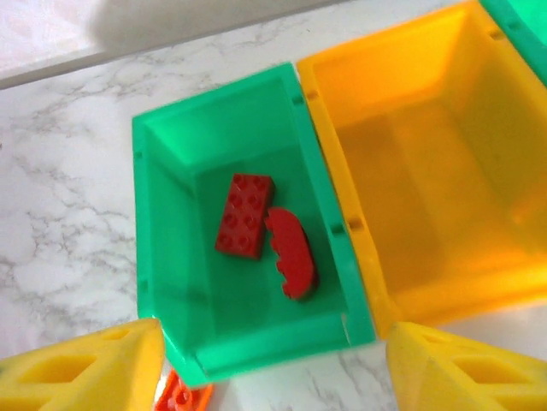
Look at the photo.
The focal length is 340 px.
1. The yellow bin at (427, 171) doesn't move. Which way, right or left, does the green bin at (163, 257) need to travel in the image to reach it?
Right
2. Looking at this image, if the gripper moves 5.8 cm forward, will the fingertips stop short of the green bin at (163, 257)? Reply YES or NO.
YES
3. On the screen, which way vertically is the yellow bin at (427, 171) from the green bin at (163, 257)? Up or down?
Up
